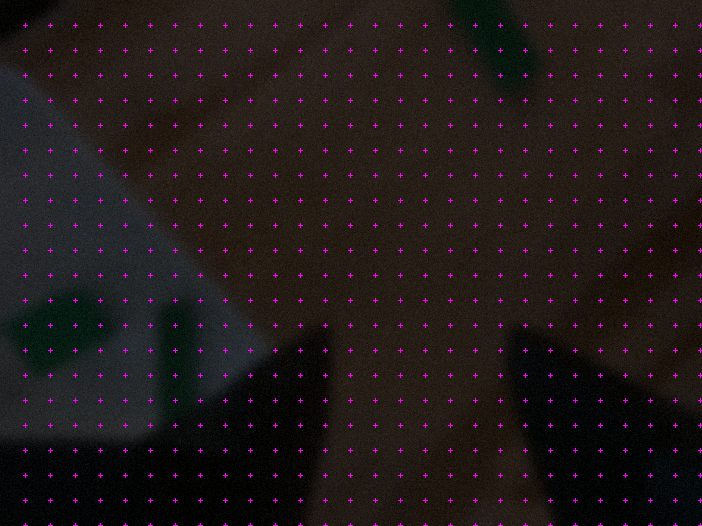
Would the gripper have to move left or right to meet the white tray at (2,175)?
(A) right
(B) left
B
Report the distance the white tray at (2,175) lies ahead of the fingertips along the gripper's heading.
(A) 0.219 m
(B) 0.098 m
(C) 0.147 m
C
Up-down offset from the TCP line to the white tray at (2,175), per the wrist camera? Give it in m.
up 0.017 m
